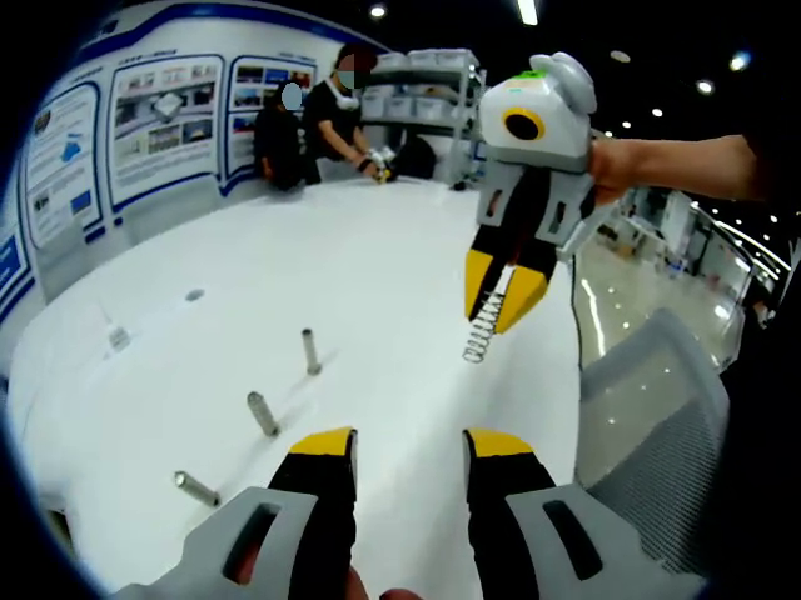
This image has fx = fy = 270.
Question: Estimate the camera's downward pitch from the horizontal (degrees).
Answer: around 33 degrees

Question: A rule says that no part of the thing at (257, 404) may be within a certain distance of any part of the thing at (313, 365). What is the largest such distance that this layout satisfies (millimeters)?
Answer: around 76 millimetres

